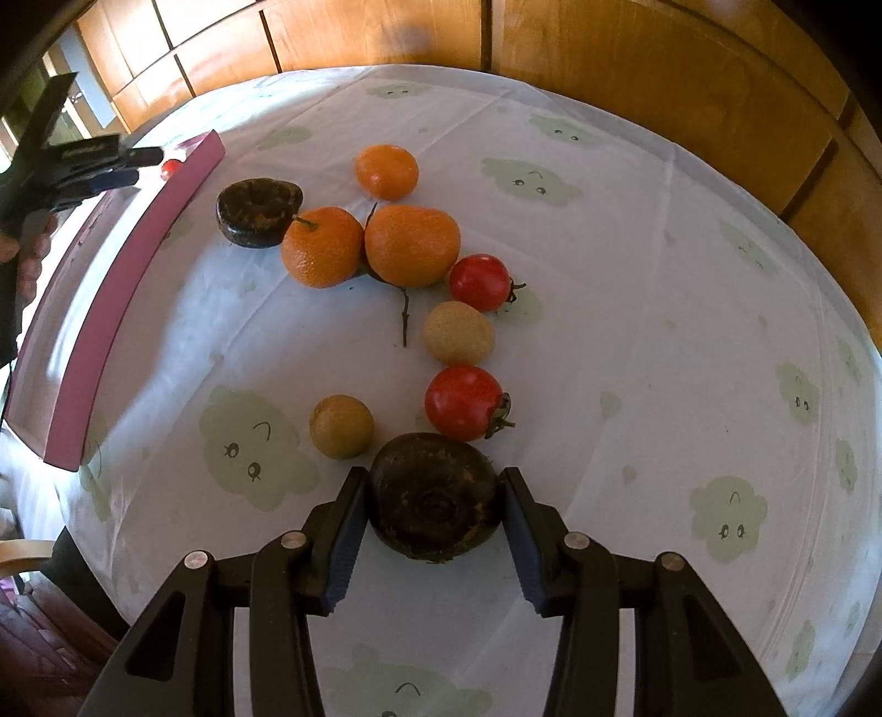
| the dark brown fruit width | 40 mm |
